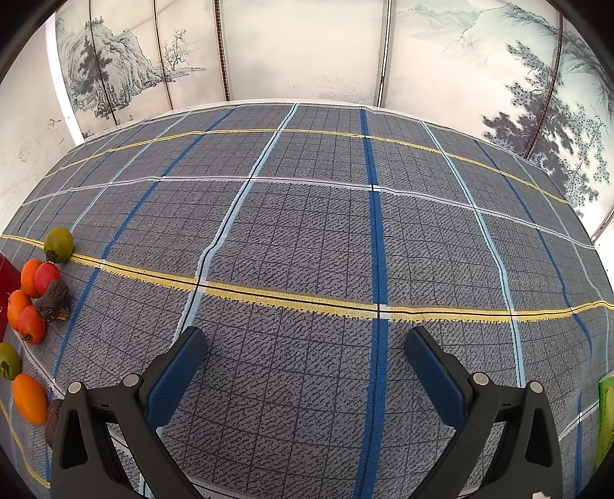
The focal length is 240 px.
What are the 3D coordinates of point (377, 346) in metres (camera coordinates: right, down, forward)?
(0.036, 0.042, 0.108)

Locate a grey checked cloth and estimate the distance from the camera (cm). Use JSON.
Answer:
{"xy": [307, 230], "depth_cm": 15.3}

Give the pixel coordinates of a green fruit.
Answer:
(58,244)

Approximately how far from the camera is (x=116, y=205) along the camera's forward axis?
0.591 feet

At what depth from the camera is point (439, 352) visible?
0.257ft

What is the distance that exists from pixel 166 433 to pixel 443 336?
0.153 meters

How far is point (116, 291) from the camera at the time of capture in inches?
4.86

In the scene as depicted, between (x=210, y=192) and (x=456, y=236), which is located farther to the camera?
(x=210, y=192)

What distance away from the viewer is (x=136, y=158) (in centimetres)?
24.1

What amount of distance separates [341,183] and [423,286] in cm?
10.5

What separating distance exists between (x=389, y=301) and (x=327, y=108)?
31.3 centimetres

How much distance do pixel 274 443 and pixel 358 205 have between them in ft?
0.521

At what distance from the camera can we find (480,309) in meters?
0.116

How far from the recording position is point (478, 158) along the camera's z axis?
0.796 ft

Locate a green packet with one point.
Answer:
(605, 422)

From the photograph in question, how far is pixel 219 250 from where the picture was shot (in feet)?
0.472

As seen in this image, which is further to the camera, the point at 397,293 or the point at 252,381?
the point at 397,293

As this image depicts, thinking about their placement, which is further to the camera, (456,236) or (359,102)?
(359,102)

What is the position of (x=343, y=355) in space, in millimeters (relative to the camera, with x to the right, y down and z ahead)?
(18, 46, 106)

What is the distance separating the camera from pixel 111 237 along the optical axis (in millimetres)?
153
